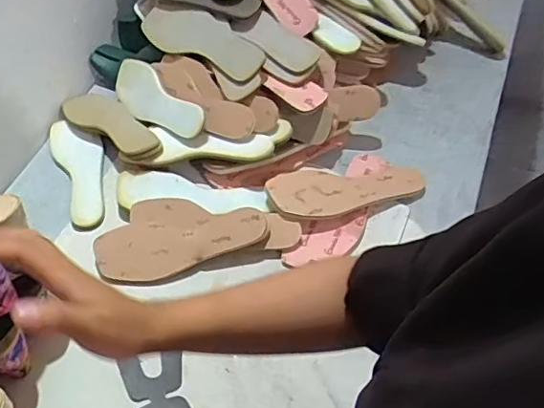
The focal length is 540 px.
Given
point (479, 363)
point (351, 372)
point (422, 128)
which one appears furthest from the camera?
point (422, 128)

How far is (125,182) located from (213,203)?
141mm

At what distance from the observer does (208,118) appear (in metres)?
0.834

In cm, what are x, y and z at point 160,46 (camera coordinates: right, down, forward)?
(-18.3, -25.5, 89.0)

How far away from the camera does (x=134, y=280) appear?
0.728 m

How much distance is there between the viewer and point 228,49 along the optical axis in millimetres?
854

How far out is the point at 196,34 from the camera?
86.6 centimetres

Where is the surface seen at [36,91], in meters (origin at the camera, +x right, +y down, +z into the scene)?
(-0.409, -0.197, 0.919)

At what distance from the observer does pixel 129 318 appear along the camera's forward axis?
1.152ft

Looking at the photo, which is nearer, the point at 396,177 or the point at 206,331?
the point at 206,331

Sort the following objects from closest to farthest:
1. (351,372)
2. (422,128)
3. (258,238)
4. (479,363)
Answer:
(479,363)
(351,372)
(258,238)
(422,128)

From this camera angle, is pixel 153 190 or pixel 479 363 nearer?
pixel 479 363

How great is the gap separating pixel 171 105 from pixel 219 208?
19.9 centimetres

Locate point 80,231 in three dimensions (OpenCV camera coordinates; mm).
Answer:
(-287, 41, 786)

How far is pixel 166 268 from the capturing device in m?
0.732

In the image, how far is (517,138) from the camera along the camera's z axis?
74.15 inches

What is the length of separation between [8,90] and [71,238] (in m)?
0.274

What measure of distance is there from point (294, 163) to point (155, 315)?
0.511 metres

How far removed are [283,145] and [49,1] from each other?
1.577 ft

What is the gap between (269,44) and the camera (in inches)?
32.98

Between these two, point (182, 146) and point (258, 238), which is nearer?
point (258, 238)

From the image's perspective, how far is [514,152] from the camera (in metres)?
1.922

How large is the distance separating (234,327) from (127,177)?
0.472 m
